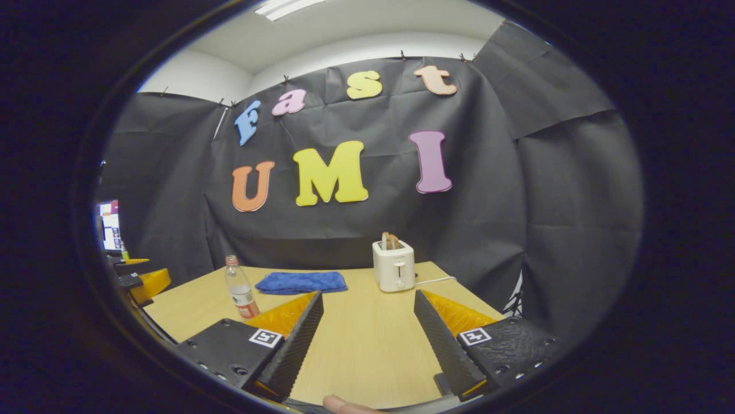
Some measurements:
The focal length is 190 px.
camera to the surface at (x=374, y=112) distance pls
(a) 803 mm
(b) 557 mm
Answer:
a
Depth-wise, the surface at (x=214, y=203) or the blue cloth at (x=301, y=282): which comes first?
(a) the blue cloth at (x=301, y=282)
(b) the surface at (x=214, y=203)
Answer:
a
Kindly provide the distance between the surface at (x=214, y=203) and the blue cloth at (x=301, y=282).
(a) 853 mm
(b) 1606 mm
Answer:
a
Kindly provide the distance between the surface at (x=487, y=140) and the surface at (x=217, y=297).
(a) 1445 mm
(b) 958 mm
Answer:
a
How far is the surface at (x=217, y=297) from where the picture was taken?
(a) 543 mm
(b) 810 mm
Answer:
a
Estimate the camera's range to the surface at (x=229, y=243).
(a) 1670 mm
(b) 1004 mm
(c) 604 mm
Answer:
b
